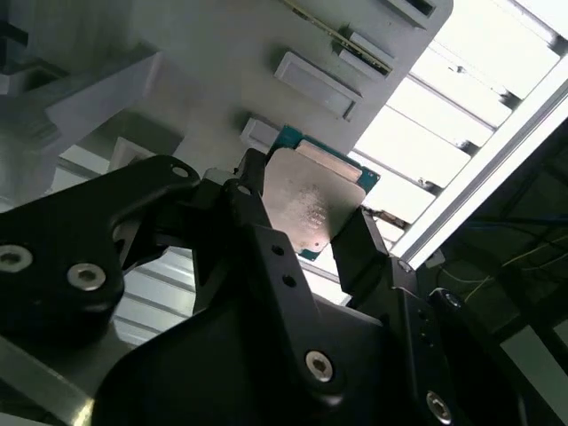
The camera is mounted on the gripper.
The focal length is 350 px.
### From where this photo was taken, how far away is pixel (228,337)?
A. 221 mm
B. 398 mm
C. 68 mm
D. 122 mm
C

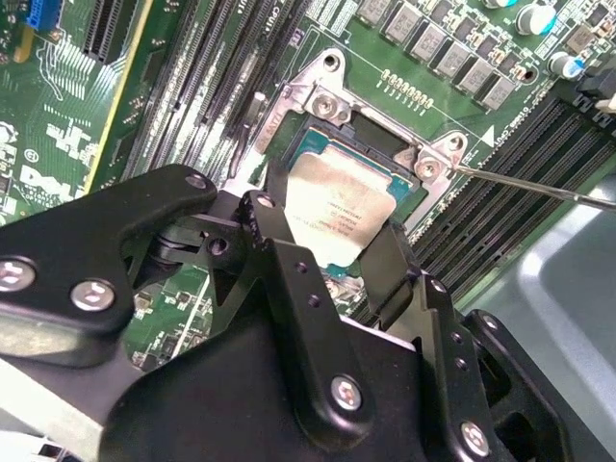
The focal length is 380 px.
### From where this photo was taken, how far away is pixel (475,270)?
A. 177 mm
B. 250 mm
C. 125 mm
A

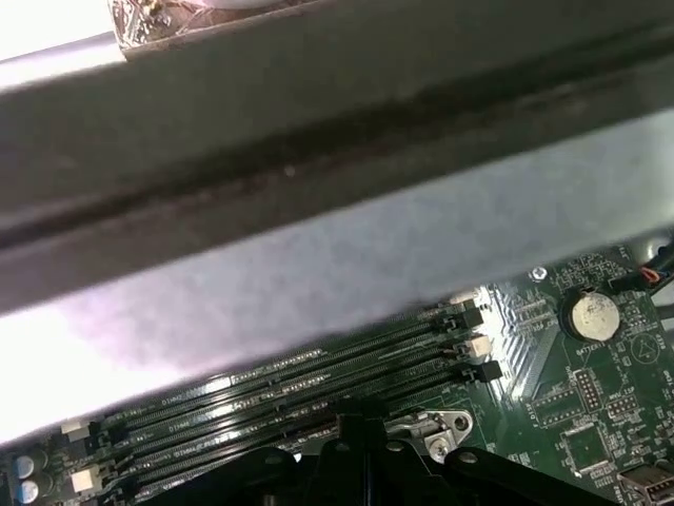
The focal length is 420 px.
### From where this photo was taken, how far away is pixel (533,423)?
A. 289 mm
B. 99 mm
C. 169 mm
C

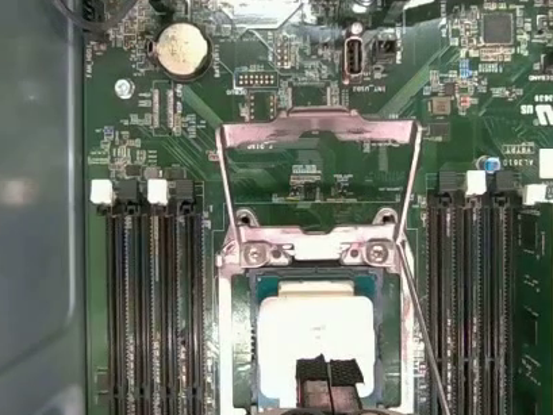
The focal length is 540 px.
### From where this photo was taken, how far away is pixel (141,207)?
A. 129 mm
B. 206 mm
B

